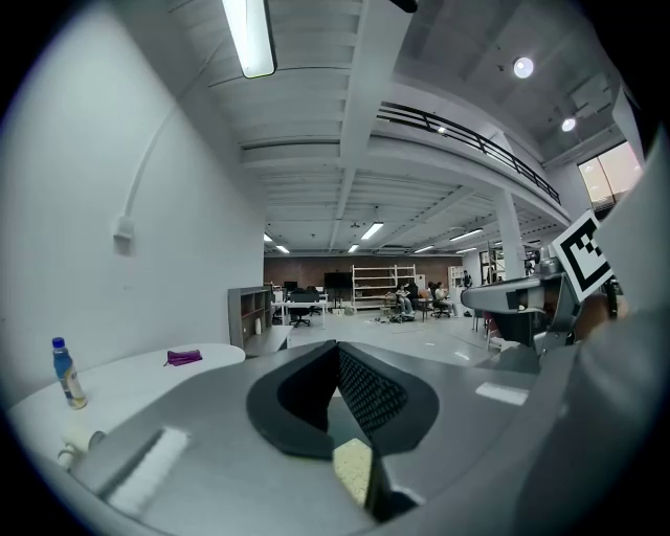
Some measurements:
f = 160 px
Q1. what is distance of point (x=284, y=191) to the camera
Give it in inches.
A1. 95.3 in.

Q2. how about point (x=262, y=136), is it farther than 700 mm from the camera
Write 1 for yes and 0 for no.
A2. 1

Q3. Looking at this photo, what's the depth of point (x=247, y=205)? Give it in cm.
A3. 171.6 cm.

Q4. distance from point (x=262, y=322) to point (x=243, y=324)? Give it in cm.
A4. 36.0 cm.

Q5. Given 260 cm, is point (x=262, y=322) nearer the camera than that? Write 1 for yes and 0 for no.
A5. 1

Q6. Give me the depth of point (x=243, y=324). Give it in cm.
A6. 159.1 cm.

